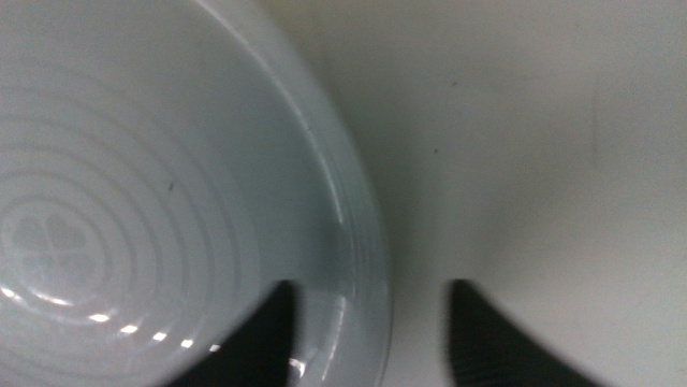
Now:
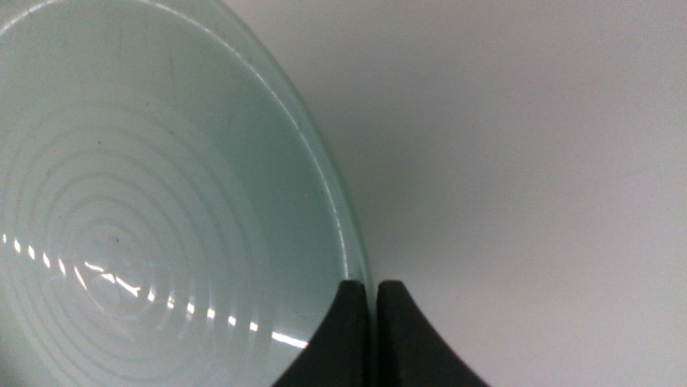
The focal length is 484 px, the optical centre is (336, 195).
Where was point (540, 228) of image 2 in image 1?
out of view
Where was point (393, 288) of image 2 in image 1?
on the gripper
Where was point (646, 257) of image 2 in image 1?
out of view
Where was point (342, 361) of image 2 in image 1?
on the gripper
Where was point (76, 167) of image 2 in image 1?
out of view
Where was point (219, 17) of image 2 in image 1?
out of view
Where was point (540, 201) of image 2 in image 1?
out of view
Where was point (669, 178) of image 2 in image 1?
out of view
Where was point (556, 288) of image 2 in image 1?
out of view
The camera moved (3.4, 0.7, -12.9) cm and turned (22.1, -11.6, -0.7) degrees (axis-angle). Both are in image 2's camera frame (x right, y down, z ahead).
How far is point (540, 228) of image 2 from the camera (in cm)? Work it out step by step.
Same point in image 1: out of view, so can't triangulate
Depth by eye ≈ 20.6 cm
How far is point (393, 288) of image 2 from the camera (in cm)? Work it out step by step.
Same point in image 1: it moves with the camera, so can't triangulate
Depth by eye ≈ 11.3 cm
